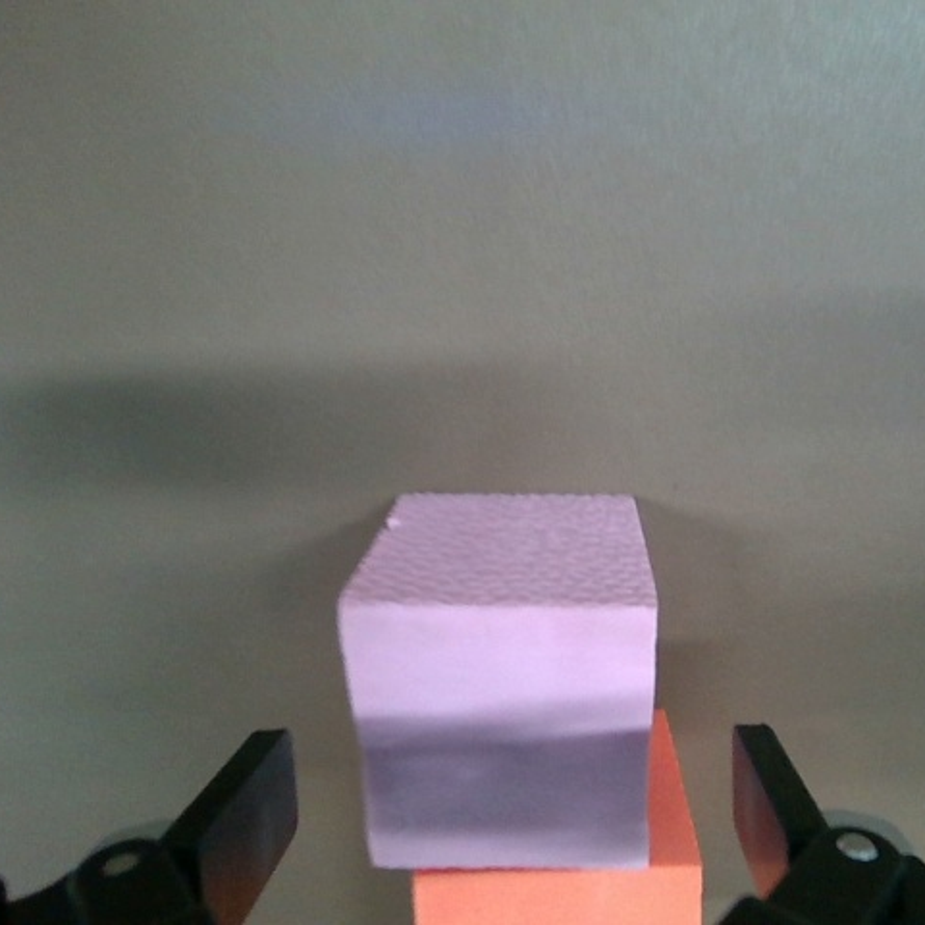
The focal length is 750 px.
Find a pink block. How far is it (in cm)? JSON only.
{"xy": [500, 675], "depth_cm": 13.8}
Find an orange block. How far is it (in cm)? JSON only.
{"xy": [557, 877], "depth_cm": 15.4}
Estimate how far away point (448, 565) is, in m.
0.151
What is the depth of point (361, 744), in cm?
14.4
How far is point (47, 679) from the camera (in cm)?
20.8
